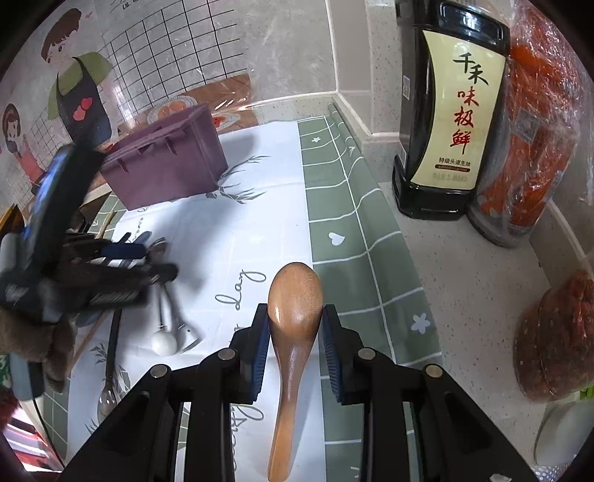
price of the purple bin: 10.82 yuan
### please estimate depth for the purple bin at x=167, y=163
No need to be exact.
0.24m

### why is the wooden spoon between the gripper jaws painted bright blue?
it isn't blue, it's a plain brown wood colour.

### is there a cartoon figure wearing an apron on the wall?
yes, there's one in a dark apron at the upper left.

### From this vantage point, how far off is the speckled counter at x=464, y=278? No need to be exact.
0.16m

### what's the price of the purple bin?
10.82 yuan

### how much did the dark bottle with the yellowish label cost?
i can't tell what it cost from the photo.

